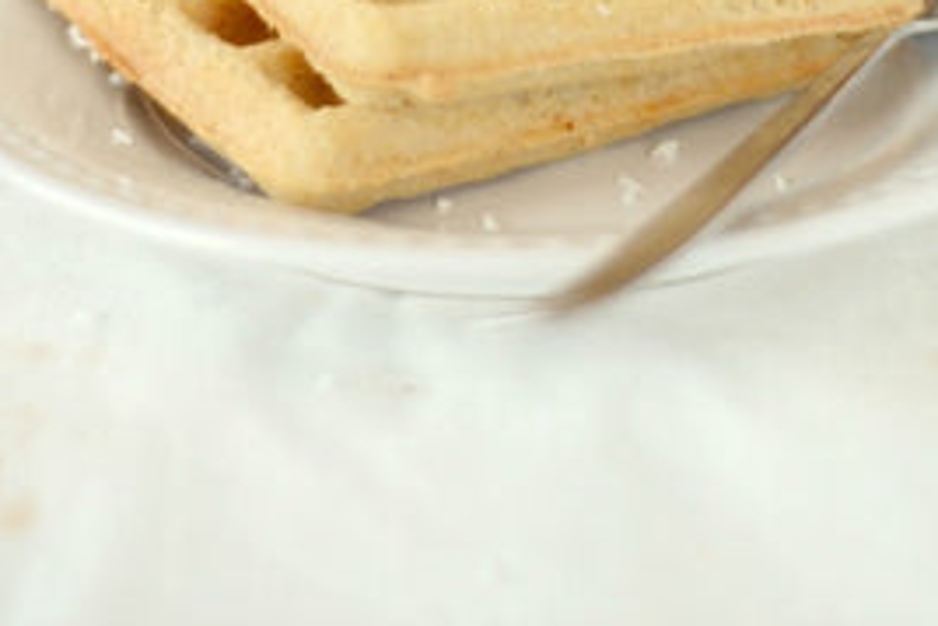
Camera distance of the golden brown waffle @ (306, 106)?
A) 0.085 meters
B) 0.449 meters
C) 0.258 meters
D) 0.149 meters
B
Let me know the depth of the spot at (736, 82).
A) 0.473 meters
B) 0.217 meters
A
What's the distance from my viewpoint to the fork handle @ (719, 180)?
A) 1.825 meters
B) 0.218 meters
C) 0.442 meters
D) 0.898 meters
C
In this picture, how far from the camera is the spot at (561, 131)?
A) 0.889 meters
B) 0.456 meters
B
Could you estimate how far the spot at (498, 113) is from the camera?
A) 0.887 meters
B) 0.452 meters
B
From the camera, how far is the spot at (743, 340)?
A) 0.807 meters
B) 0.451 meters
B
